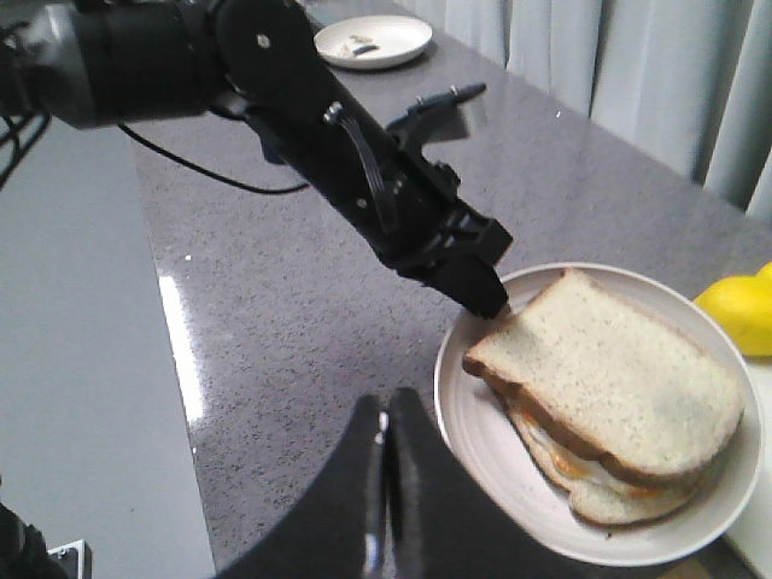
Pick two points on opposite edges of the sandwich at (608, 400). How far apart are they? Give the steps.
True size ≈ 12.6 cm
Opposite edges: (535, 460), (686, 337)
Apparent size = sqrt((686 - 535)^2 + (460 - 337)^2) = 195 px
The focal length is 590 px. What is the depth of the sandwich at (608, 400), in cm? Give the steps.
Depth = focal length * true size / apparent size = 590 * 12.6 / 195 = 38.1 cm
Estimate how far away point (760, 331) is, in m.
0.477
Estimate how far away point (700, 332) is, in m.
0.402
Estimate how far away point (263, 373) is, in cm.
53.7
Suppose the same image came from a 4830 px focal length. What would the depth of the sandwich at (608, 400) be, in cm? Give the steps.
Depth = focal length * true size / apparent size = 4830 * 12.6 / 195 = 312.1 cm
